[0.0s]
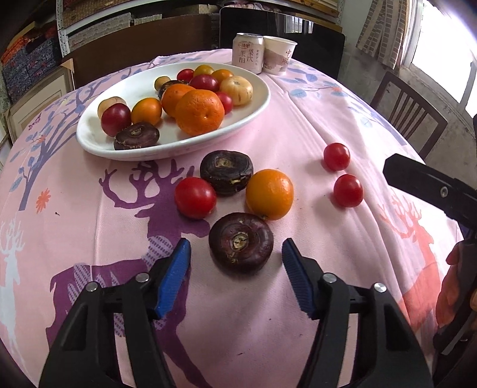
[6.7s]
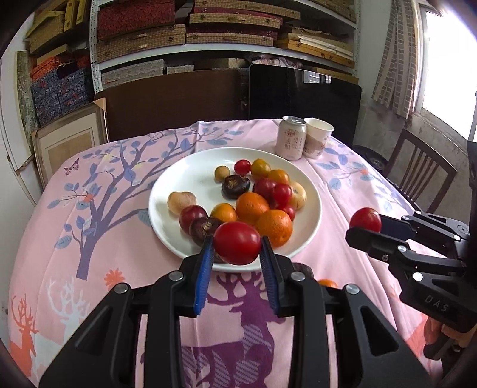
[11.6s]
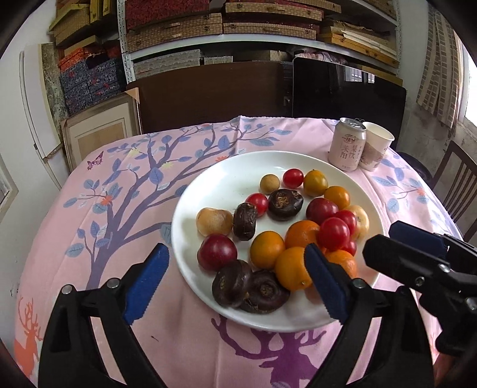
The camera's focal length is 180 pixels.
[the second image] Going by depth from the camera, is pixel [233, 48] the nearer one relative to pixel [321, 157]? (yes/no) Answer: no
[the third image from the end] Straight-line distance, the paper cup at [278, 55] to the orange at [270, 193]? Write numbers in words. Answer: thirty-three centimetres
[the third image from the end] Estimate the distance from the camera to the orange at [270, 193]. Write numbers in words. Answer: twelve centimetres
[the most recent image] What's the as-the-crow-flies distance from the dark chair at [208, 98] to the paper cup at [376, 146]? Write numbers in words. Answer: eighty-eight centimetres
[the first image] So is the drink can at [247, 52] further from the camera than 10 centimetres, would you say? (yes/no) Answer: yes
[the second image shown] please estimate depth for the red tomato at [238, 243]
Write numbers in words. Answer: eleven centimetres
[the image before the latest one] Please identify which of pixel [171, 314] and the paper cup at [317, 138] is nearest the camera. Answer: pixel [171, 314]
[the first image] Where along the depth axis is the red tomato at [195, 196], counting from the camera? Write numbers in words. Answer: twelve centimetres
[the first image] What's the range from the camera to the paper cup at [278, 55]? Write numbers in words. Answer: twenty-eight centimetres
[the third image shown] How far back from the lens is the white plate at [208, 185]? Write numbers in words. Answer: twenty-five centimetres
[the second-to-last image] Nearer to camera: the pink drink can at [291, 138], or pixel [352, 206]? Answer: pixel [352, 206]
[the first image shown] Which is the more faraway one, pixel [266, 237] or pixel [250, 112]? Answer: pixel [250, 112]
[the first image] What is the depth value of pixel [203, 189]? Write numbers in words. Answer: twelve centimetres
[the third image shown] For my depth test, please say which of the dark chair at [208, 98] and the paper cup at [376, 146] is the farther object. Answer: the dark chair
